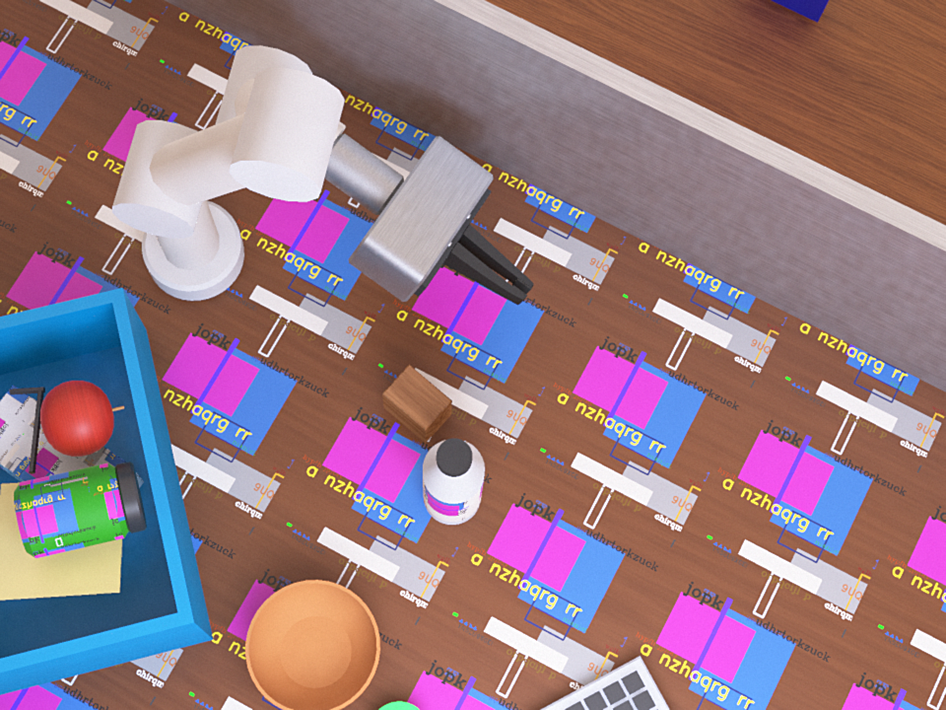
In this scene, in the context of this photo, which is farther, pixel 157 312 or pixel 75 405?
pixel 157 312

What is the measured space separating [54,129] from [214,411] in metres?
0.33

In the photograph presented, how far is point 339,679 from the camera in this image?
1408mm

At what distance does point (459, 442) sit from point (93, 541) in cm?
31.6

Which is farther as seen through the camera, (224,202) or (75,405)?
(224,202)

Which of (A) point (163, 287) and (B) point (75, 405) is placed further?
(A) point (163, 287)

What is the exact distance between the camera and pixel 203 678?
141.0cm

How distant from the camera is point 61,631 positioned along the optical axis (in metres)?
1.42

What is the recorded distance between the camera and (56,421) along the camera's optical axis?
52.42 inches

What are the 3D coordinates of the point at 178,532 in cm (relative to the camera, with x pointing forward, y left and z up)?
(135.7, 25.1, -15.1)

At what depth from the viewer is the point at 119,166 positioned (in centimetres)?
154.9

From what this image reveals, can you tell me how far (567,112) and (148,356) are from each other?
0.44 m

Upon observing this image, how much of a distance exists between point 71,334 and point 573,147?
48.2 cm

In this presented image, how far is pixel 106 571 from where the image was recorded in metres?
1.34

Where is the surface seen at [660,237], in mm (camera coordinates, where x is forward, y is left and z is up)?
(1512, -179, 112)

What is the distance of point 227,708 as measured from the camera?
140.3 cm

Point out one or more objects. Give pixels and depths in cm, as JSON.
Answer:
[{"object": "block", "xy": [417, 403], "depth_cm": 143.4}, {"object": "bottle", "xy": [452, 481], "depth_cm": 132.6}]

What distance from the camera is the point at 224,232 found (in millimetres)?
1495
